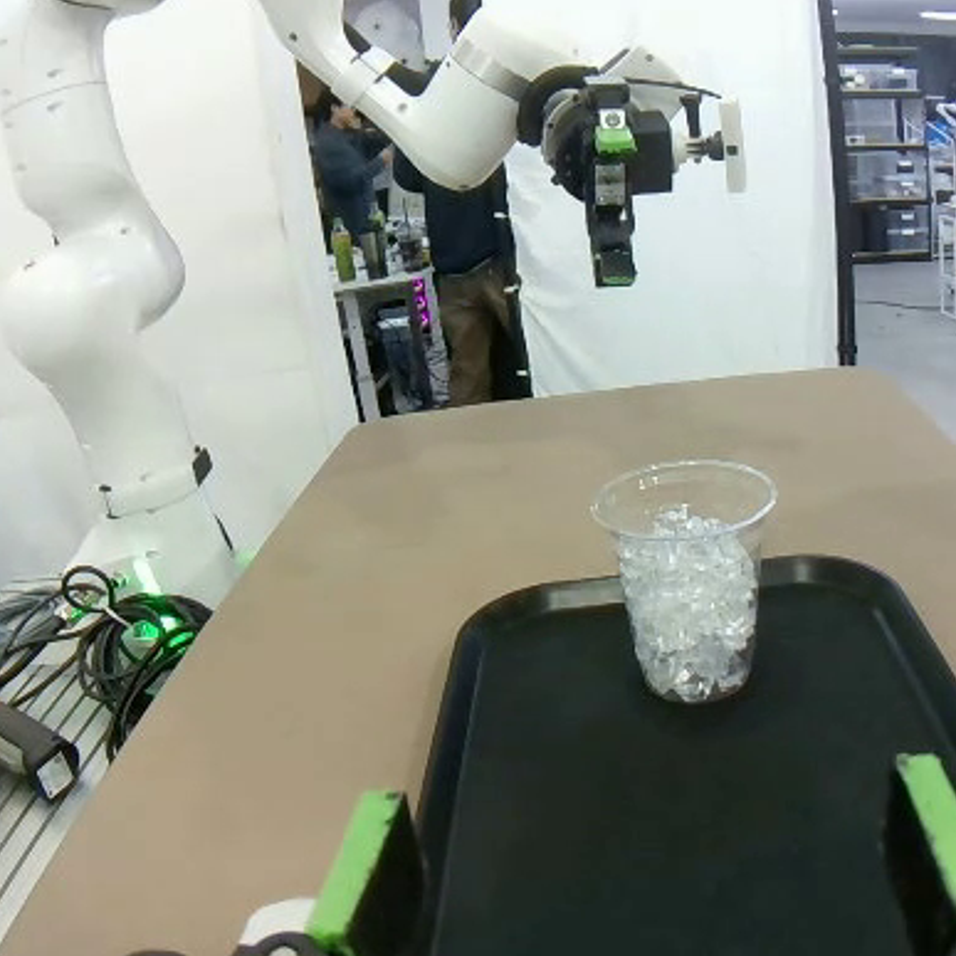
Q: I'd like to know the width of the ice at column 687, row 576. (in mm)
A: about 60 millimeters
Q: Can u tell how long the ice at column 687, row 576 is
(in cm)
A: about 9.6 centimeters
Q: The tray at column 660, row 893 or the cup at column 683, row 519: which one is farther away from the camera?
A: the cup
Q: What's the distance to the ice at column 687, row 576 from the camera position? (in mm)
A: about 403 millimeters
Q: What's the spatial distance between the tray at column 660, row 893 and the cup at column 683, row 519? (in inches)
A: about 7.1 inches
